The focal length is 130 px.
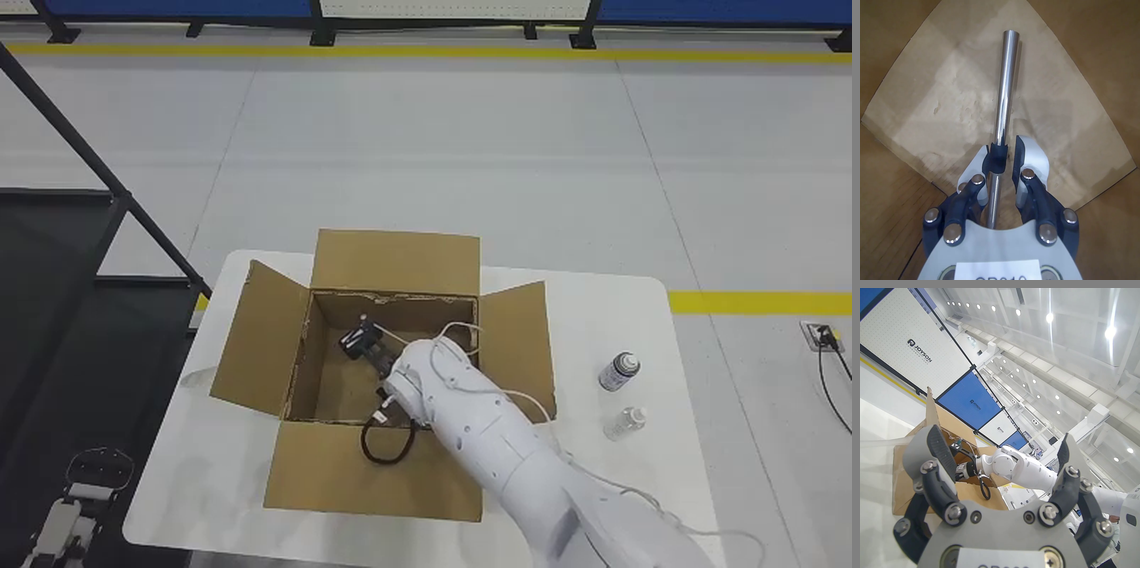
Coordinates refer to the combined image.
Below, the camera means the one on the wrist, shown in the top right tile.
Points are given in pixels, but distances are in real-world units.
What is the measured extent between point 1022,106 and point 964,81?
0.217 ft

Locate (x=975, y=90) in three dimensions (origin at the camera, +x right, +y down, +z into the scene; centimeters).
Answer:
(-2.7, -5.0, 13.6)

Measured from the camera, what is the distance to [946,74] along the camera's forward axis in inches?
5.19

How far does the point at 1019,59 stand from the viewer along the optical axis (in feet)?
0.40

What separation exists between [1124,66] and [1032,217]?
0.348 ft

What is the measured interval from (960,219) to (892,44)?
0.502ft

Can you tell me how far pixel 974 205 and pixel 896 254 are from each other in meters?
0.10

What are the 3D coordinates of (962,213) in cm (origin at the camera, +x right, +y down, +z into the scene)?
(-1.9, 3.7, 6.4)

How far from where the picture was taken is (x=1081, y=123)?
0.457 feet

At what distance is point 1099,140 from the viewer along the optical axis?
0.14 meters

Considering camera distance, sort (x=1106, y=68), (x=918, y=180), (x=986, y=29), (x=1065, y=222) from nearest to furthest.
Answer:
(x=1065, y=222), (x=1106, y=68), (x=986, y=29), (x=918, y=180)

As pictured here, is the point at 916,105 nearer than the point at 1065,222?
No

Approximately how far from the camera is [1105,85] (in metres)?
0.10

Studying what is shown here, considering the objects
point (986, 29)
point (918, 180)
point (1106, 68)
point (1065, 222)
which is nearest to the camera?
point (1065, 222)

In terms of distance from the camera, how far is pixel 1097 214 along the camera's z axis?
154 millimetres

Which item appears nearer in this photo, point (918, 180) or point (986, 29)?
point (986, 29)

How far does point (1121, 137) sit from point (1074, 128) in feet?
0.20

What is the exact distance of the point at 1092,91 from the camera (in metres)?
0.12

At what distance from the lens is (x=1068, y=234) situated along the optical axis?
0.06 metres

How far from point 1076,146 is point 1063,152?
1.7 cm

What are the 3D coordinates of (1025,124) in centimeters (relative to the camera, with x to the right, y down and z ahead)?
(2.9, -1.6, 14.4)

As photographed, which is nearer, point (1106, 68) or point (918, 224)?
point (1106, 68)

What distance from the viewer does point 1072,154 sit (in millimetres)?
152
